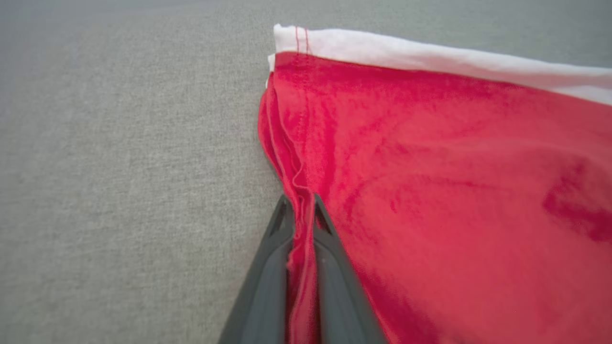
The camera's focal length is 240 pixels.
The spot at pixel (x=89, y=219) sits 0.102 m from the camera.
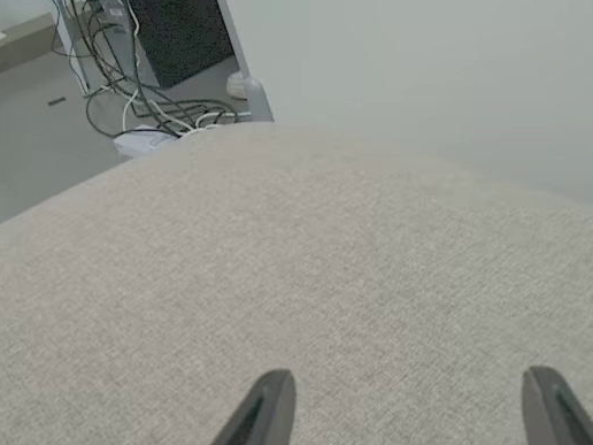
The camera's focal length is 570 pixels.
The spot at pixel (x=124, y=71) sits 1.334 m from the camera.
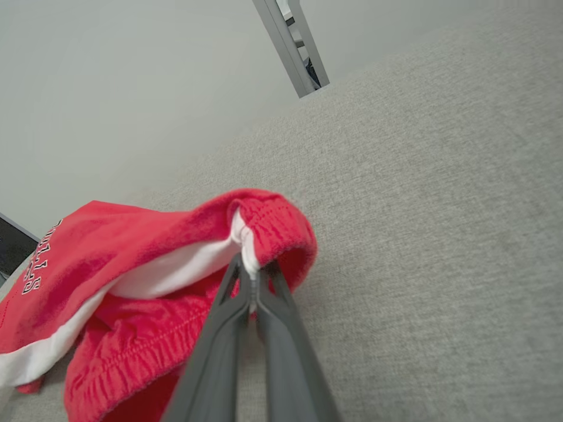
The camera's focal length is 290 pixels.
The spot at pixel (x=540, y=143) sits 0.135 m from the camera.
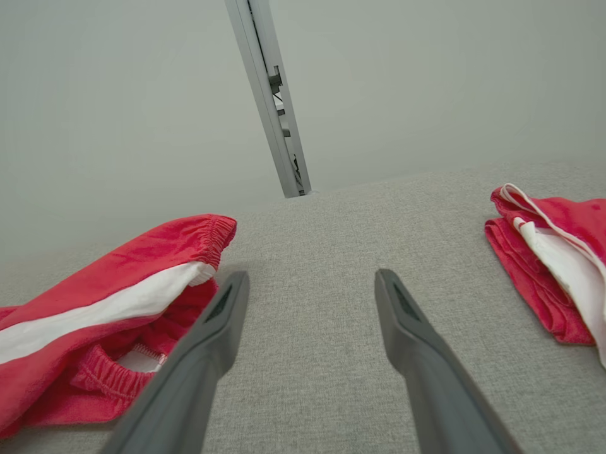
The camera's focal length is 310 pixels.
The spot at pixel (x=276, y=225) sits 0.348 m from the camera.
